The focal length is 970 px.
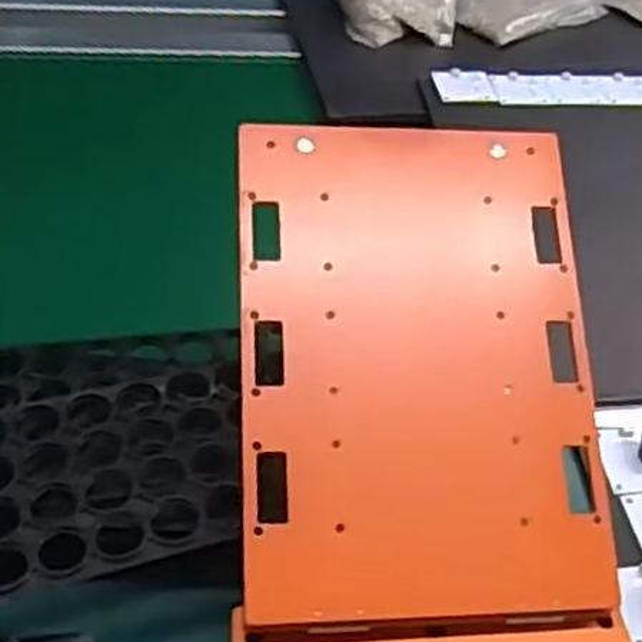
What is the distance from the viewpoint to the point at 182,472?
0.435 meters

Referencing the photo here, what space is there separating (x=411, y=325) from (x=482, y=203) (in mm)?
75

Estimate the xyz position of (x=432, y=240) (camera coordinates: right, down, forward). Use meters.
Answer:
(0.053, -0.038, 0.459)

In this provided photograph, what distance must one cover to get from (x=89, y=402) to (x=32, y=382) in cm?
3.6

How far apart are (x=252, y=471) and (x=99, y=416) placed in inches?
3.50

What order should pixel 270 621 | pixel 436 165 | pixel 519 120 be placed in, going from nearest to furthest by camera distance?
pixel 270 621 < pixel 436 165 < pixel 519 120

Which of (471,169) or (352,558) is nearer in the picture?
(352,558)

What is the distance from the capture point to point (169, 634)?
0.440 meters

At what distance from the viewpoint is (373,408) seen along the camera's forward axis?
0.427 metres

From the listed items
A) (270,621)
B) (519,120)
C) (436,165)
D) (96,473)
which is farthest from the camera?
(519,120)

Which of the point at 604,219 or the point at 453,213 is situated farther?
the point at 604,219

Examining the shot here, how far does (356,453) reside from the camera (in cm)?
41.8

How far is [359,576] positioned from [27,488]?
0.150 meters

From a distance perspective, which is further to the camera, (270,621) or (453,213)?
(453,213)

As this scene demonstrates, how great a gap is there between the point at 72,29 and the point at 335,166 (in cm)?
51.1

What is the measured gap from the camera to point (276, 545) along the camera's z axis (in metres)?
0.401

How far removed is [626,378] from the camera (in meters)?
0.579

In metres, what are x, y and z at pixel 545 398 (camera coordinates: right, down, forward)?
(0.102, 0.035, 0.434)

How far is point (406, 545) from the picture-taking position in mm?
406

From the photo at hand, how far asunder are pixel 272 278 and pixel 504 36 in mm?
509

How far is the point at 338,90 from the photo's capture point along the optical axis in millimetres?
794

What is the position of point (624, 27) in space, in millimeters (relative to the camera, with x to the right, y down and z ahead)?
(278, -268, 877)

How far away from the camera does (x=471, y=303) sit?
0.448m
